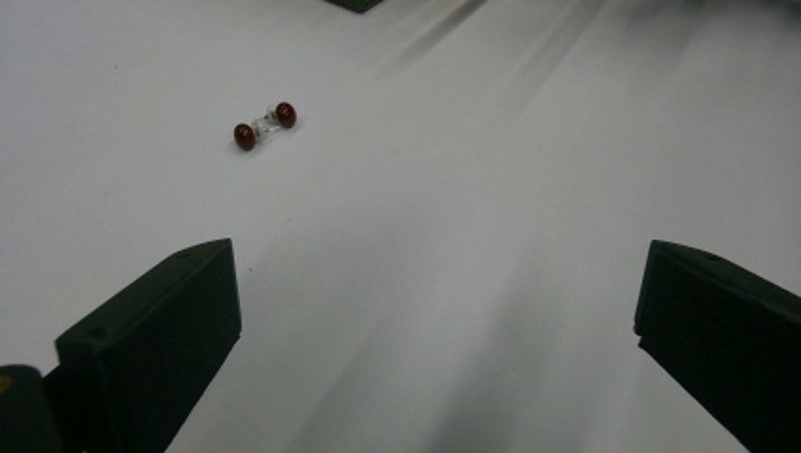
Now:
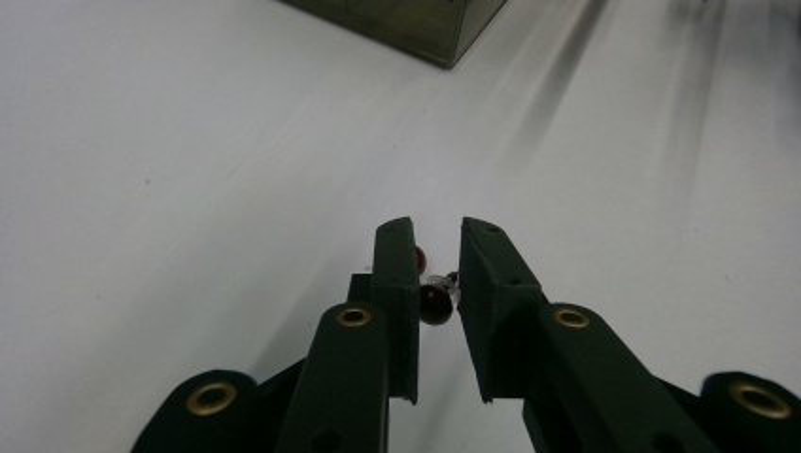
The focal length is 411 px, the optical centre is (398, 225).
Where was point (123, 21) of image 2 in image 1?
out of view
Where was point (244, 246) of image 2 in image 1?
[170, 110]
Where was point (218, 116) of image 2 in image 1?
[175, 37]
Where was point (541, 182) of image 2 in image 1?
[408, 83]
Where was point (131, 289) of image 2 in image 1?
[84, 130]
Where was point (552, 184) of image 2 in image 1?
[417, 84]
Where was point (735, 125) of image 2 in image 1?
[594, 56]
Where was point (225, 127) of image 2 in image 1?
[179, 44]
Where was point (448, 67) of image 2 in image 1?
[363, 11]
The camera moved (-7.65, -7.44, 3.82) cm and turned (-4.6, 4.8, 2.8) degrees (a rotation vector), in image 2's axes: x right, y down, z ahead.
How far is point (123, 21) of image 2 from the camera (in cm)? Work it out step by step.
Same point in image 1: out of view, so can't triangulate
Estimated depth ≈ 20.9 cm
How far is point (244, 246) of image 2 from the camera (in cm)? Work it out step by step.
Same point in image 1: (170, 110)
Lens distortion: small
Without the rotation = (170, 110) rotated by (4.6, -4.8, -2.8) degrees = (109, 79)
Shift in y = 79 - 246 = -167 px
Pixels from centre = 79 - 225 = -146 px
Depth = (focal length × move down - pixels from centre × move ahead) / shift = (411 × (-7.44) - (-146) × 3.82) / (-167) = (-3057.84 - (-557.72)) / (-167) = -2500.12 / (-167) = 15.0 cm
